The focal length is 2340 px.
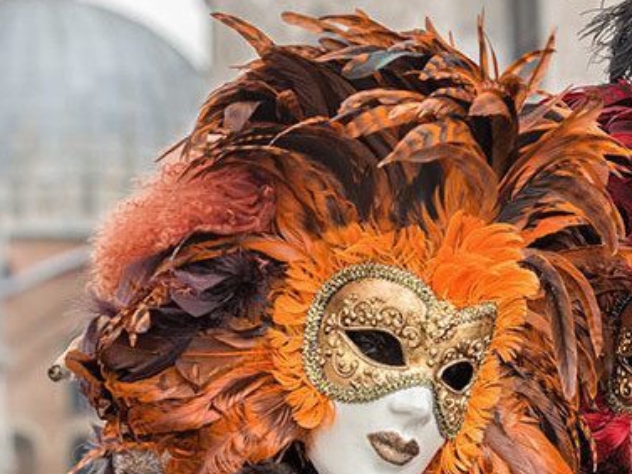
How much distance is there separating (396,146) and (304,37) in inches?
442

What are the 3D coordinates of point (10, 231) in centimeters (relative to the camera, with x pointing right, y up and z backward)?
(-451, 7, -3496)

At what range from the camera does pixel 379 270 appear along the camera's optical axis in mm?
2872

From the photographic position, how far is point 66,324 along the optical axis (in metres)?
3.06

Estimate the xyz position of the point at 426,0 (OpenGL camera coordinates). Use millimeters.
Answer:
(804, 1716, -17066)

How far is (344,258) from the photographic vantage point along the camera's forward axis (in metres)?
2.87

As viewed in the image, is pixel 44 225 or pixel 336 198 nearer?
pixel 336 198

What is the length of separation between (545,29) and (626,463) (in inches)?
478

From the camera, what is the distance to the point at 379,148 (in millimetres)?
2878

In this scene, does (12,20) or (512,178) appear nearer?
(512,178)

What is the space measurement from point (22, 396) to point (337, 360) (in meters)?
29.8

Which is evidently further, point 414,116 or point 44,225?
point 44,225

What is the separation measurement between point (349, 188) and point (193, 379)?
12.0 inches

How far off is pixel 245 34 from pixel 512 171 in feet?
1.26

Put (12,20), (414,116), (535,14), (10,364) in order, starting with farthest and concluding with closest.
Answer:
(12,20), (10,364), (535,14), (414,116)

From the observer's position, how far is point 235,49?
707 inches

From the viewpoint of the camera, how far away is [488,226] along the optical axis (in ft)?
9.58

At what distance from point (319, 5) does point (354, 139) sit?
15.8 m

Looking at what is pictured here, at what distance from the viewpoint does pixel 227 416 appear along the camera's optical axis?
2.83 metres

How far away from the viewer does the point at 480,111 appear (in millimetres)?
2874

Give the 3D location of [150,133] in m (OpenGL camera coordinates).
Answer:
(-2.50, 1.56, -35.51)

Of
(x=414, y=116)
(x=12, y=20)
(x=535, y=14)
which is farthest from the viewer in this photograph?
(x=12, y=20)

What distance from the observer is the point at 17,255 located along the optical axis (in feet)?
115
